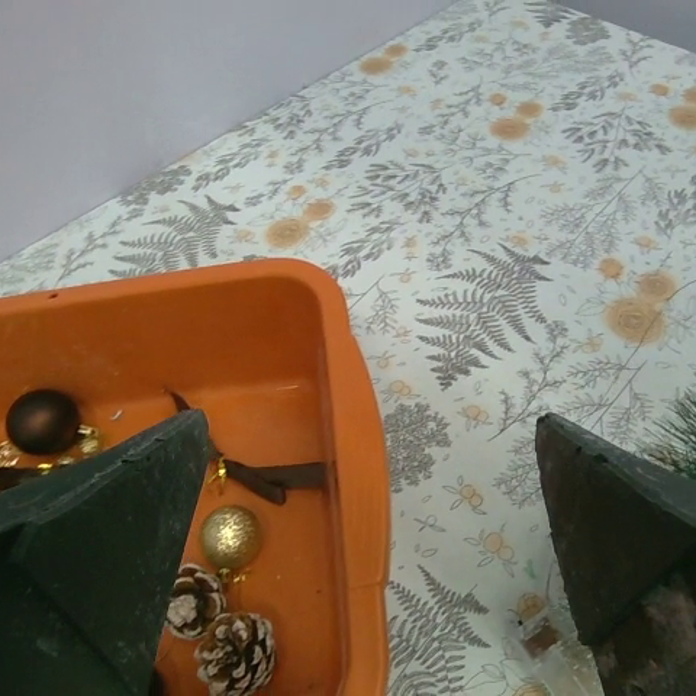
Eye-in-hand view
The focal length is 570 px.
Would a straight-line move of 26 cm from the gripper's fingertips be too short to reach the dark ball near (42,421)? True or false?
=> true
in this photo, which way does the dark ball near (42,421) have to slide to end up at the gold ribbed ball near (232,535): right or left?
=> right
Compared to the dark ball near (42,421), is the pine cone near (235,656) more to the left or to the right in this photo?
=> right
